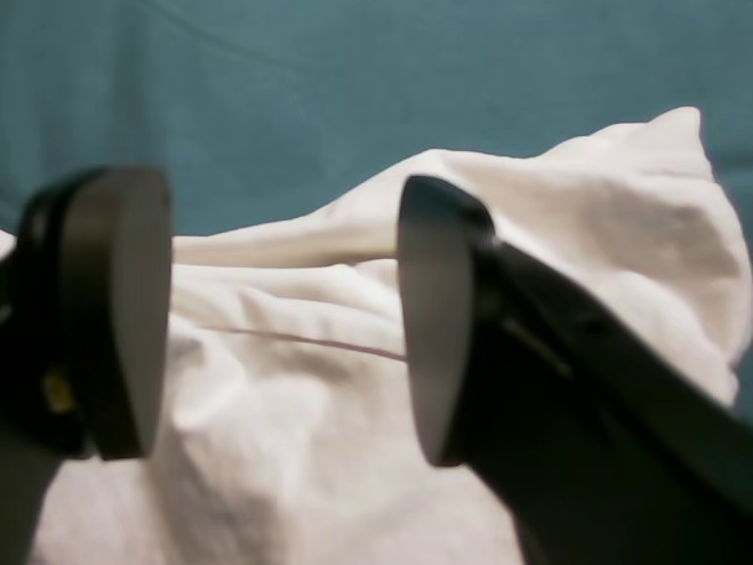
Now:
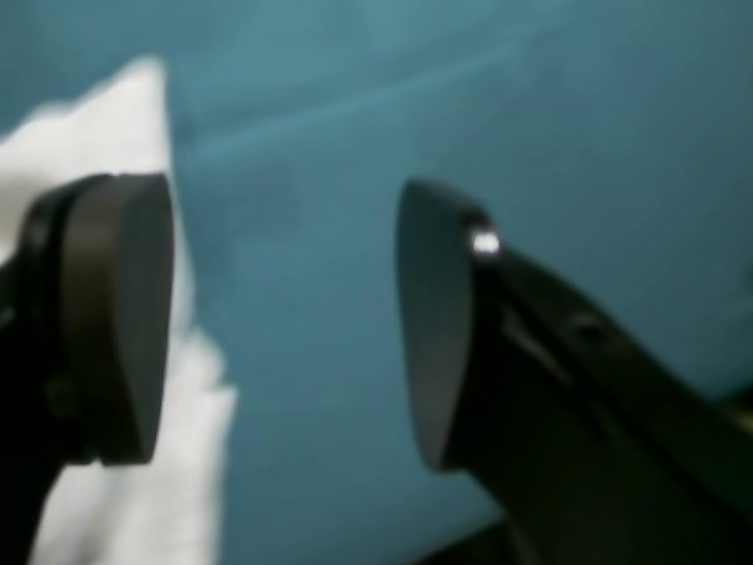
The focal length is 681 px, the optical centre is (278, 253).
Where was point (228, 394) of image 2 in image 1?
hidden
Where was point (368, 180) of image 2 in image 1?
out of view
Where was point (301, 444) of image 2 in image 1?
out of view
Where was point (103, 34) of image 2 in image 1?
[605, 103]
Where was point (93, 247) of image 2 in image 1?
on the gripper
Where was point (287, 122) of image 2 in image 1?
out of view
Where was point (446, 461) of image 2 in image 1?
on the gripper
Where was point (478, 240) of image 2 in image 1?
on the gripper
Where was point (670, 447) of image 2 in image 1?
on the gripper
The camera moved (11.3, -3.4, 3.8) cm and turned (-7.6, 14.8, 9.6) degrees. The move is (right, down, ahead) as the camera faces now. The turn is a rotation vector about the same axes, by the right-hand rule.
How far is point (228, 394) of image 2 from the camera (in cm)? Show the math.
Match in image 1: hidden, so can't triangulate
Estimated depth ≈ 23.5 cm
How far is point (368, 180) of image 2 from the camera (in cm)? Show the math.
Match in image 1: out of view, so can't triangulate
Estimated depth ≈ 26.0 cm
